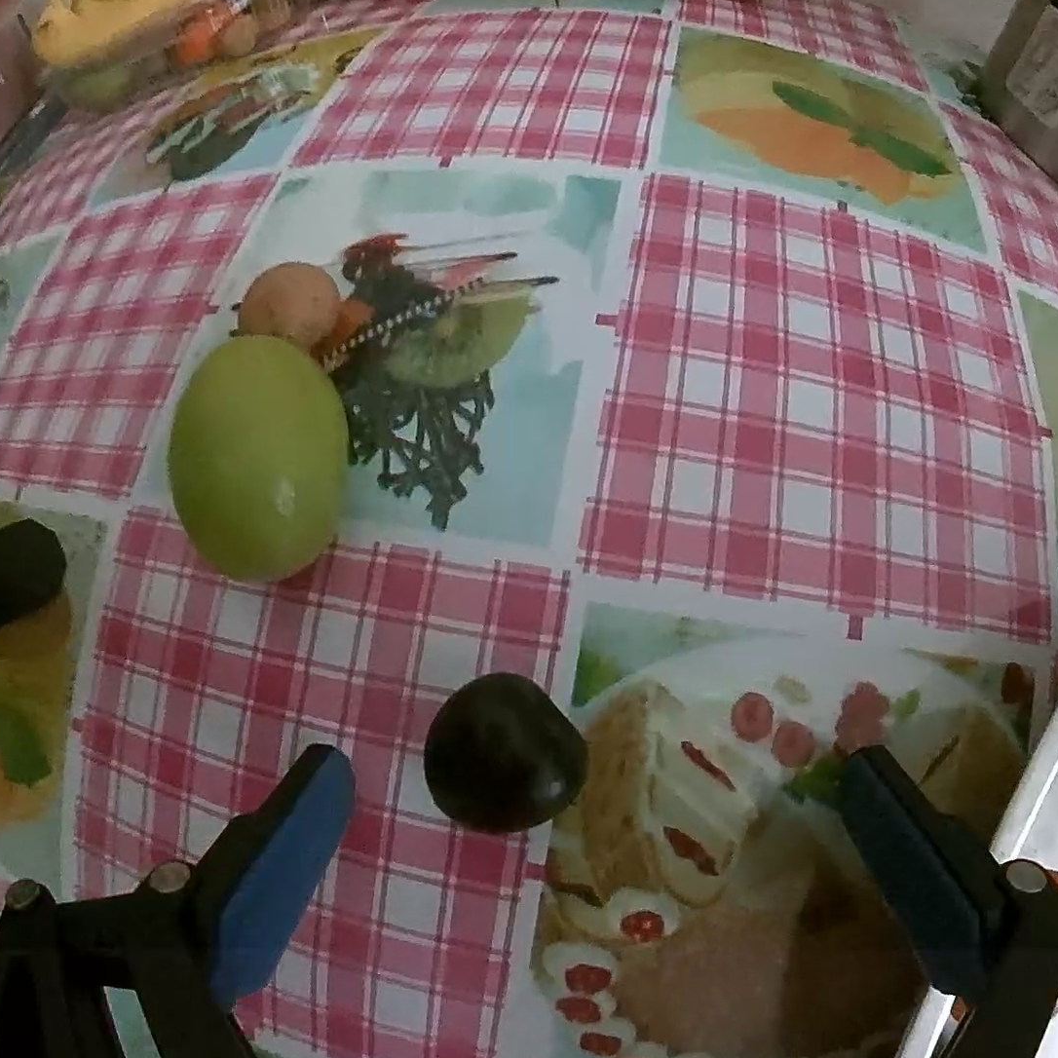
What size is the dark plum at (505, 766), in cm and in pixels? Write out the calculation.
Actual size: about 2.7 cm
Edges: (447, 700), (552, 819)
Apparent size = sqrt((552 - 447)^2 + (819 - 700)^2) = 159 px
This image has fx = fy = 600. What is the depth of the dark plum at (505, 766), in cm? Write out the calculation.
Depth = focal length * actual size / apparent size = 600 * 2.7 / 159 = 10.2 cm
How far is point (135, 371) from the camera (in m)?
0.134
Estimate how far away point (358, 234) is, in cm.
14.2
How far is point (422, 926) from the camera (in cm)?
10.6
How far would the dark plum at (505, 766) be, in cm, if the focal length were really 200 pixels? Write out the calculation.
Depth = focal length * actual size / apparent size = 200 * 2.7 / 159 = 3.4 cm
